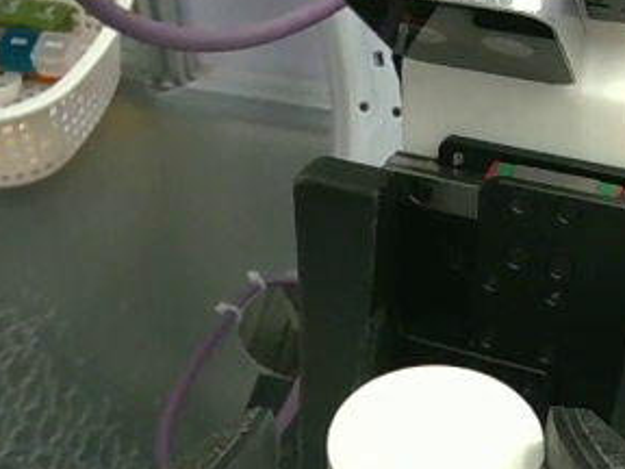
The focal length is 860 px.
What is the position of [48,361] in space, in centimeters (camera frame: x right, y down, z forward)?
(-17.0, 8.4, 58.5)

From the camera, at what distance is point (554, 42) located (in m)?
0.156

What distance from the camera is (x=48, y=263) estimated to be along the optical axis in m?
0.650

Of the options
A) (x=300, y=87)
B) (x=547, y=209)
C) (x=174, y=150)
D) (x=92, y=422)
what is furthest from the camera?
(x=300, y=87)

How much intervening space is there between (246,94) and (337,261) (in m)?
0.629

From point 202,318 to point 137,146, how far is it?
20.3 cm

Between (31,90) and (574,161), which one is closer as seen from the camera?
(574,161)

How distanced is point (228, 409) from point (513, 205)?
1.298 feet

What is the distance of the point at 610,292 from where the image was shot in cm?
18.3

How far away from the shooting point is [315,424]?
0.197m

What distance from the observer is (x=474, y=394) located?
15.5cm

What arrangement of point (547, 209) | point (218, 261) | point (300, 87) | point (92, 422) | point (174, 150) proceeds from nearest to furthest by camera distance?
point (547, 209), point (92, 422), point (218, 261), point (174, 150), point (300, 87)

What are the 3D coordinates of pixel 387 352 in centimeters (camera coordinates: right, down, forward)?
(1.8, 2.9, 20.5)

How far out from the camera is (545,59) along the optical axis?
16.8cm

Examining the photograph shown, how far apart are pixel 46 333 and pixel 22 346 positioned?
1.7 cm

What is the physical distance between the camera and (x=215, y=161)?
735 mm

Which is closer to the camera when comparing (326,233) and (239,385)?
(326,233)

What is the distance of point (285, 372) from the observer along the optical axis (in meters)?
0.571

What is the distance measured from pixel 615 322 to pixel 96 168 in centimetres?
59.6

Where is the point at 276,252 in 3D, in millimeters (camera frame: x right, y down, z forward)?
(-25, 15, 655)

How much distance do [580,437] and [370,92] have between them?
1.209ft

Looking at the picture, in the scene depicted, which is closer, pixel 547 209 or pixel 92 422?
pixel 547 209

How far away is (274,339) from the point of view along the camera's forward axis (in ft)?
1.941
